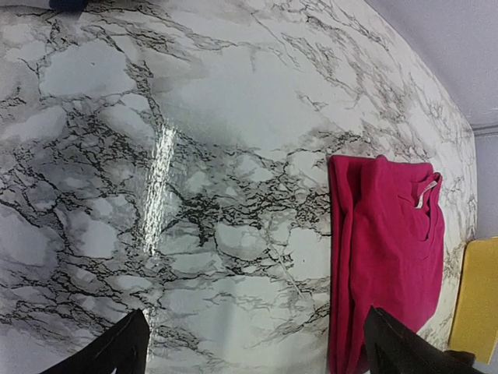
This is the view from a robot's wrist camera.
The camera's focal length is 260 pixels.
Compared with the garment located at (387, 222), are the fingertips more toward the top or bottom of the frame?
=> Bottom.
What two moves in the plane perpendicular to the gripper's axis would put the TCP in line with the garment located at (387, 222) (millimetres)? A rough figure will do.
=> 119 mm to the right and 26 mm down.
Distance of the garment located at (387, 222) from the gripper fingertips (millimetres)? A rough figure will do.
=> 171 mm.
